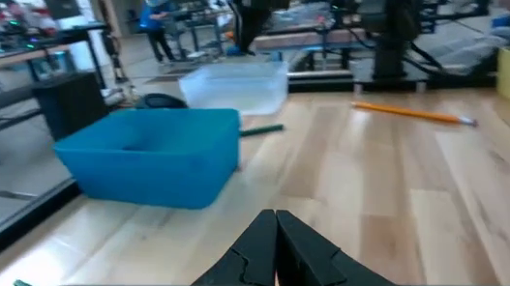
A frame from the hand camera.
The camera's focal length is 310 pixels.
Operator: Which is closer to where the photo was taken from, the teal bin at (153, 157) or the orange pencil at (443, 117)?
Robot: The teal bin.
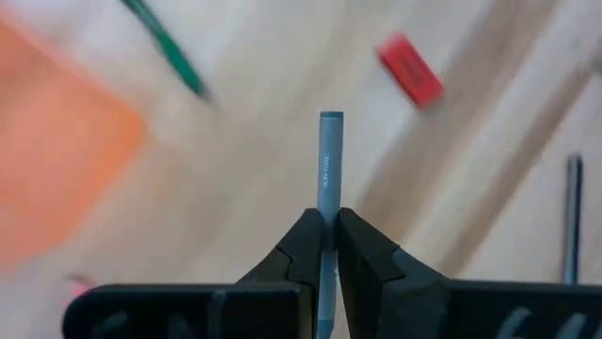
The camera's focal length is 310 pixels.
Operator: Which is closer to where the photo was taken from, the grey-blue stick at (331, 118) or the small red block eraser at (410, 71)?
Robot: The grey-blue stick.
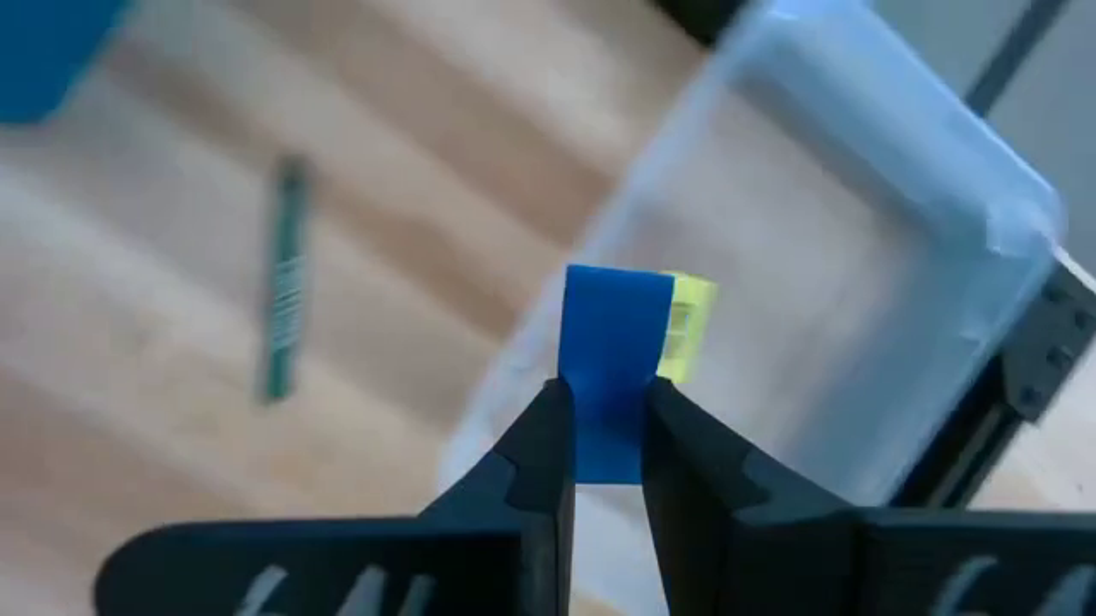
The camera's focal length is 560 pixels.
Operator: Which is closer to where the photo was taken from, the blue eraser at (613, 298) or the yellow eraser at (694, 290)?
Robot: The blue eraser.
